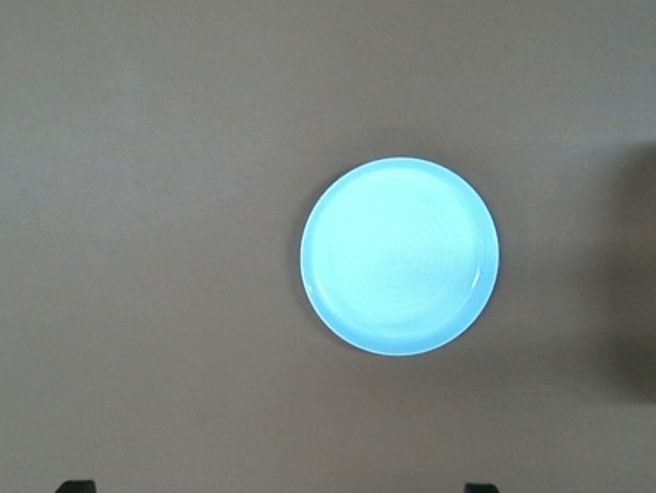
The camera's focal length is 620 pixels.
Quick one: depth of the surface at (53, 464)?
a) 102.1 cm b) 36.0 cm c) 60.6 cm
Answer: c
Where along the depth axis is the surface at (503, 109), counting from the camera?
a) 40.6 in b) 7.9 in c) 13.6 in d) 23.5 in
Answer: d
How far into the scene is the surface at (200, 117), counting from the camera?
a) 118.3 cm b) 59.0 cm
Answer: b
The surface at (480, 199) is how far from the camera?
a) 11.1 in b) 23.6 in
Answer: b
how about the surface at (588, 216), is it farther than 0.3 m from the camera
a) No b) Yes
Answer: b
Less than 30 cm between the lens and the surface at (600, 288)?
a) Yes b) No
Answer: b
